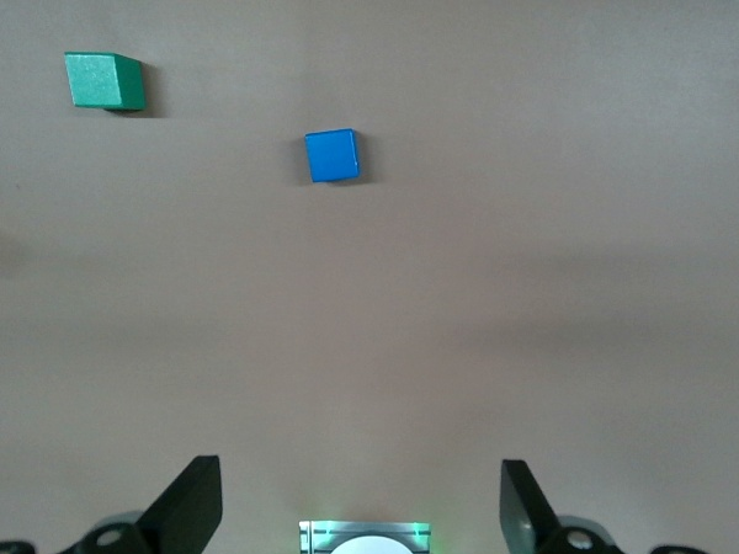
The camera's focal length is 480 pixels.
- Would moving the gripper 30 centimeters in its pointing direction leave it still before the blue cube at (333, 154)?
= yes
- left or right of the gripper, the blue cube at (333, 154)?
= left
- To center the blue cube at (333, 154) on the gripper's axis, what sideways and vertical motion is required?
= left: 5.3 centimeters, up: 16.9 centimeters
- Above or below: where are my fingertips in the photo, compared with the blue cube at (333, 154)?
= below
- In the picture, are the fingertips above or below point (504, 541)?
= above
